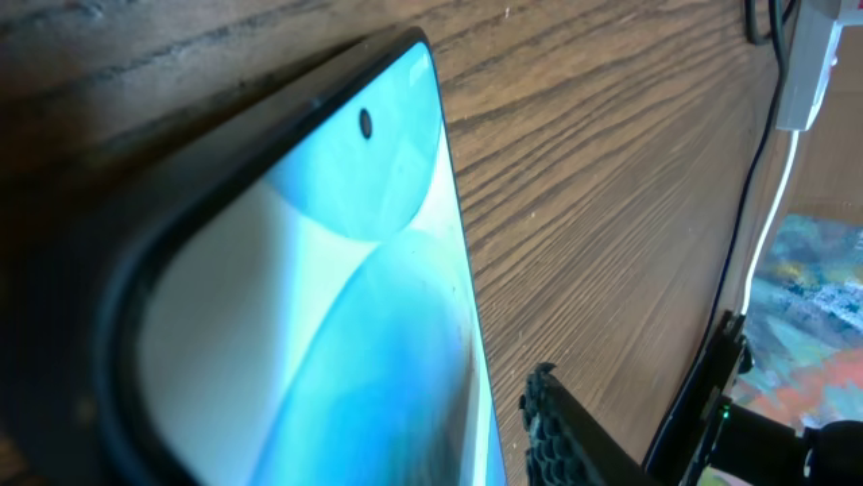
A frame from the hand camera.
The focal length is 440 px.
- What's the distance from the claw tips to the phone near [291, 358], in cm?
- about 3.8 centimeters
